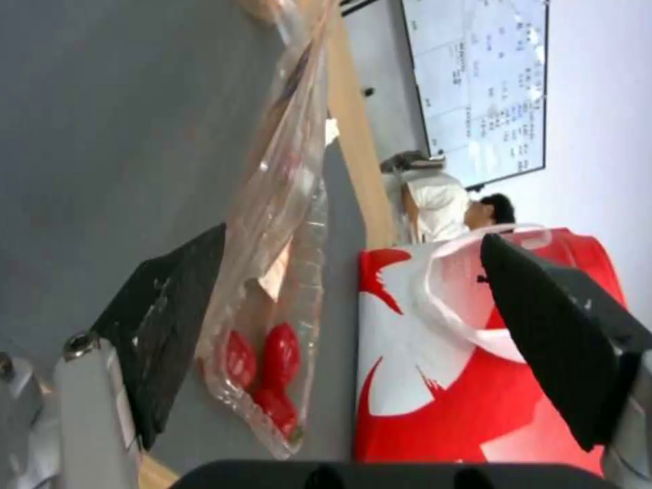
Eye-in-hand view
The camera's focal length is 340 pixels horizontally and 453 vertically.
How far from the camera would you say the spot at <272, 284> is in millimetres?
About 257 mm.

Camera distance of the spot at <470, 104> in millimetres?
It's about 2917 mm away.

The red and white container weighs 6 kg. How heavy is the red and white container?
The red and white container weighs 6 kg.

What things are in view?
Clear plastic bag, red items, red and white container, whiteboard, person, table, gripper fingers

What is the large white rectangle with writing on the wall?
A whiteboard

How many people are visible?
One

